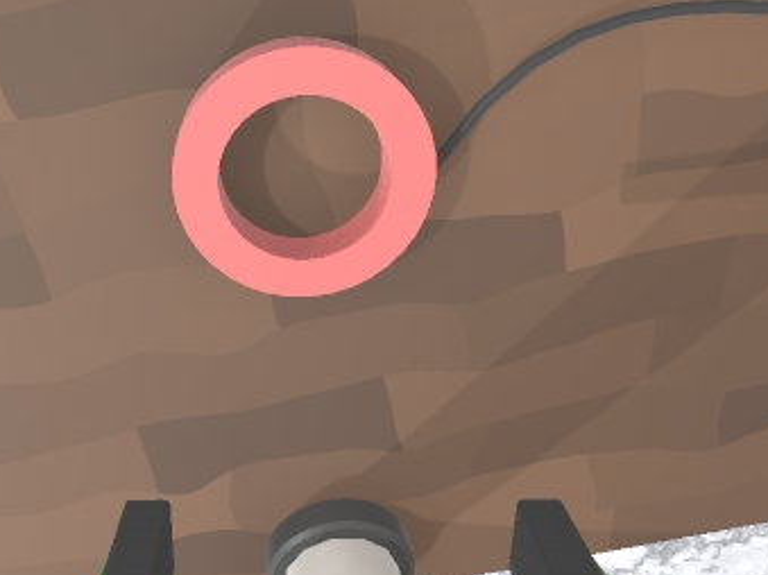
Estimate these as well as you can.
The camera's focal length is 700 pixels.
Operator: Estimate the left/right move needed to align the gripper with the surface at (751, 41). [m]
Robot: 0.198m right
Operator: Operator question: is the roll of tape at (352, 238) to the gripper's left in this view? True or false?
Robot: False
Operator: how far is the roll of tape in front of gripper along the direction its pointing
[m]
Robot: 0.192m
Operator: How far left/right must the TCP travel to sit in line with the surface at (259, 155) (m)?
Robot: 0.023m left
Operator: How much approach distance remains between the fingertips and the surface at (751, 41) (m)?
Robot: 0.212m
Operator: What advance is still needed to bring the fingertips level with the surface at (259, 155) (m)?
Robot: 0.204m
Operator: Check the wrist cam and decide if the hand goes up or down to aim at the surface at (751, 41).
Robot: Up
